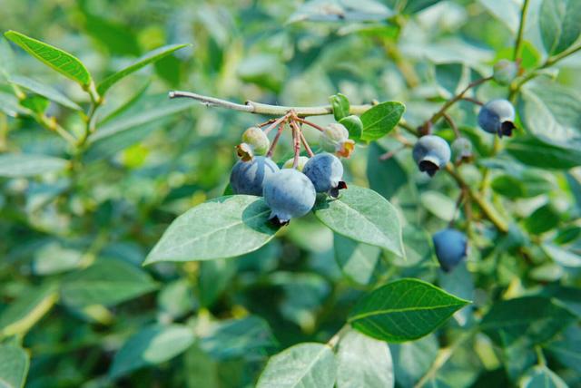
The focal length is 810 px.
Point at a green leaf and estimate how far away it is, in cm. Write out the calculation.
Position in the image: (216, 230)
Edges: (145, 259), (270, 213)
Span in pixels = sqrt((270 - 145)**2 + (259 - 213)**2) = 133 px
True span ~ 3.3 cm
Distance from the camera = focal length * true span / span in pixels = 810 * 3.3 / 133 = 20.1 cm
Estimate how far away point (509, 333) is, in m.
0.276
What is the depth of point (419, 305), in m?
0.224
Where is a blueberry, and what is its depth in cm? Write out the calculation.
Position in the image: (289, 195)
Edges: (279, 224), (297, 170)
Span in pixels = sqrt((297 - 279)**2 + (224 - 170)**2) = 57 px
True span ~ 1.4 cm
Distance from the camera = focal length * true span / span in pixels = 810 * 1.4 / 57 = 19.9 cm
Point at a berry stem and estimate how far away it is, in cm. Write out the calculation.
Position in the image: (265, 107)
Edges: (169, 96), (369, 109)
Span in pixels = sqrt((369 - 169)**2 + (109 - 96)**2) = 200 px
True span ~ 5.2 cm
Distance from the camera = focal length * true span / span in pixels = 810 * 5.2 / 200 = 21.1 cm
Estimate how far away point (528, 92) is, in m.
0.280
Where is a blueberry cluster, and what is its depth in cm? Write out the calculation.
Position in the image: (288, 179)
Edges: (230, 176), (342, 175)
Span in pixels = sqrt((342 - 230)**2 + (176 - 175)**2) = 112 px
True span ~ 2.9 cm
Distance from the camera = focal length * true span / span in pixels = 810 * 2.9 / 112 = 21.0 cm
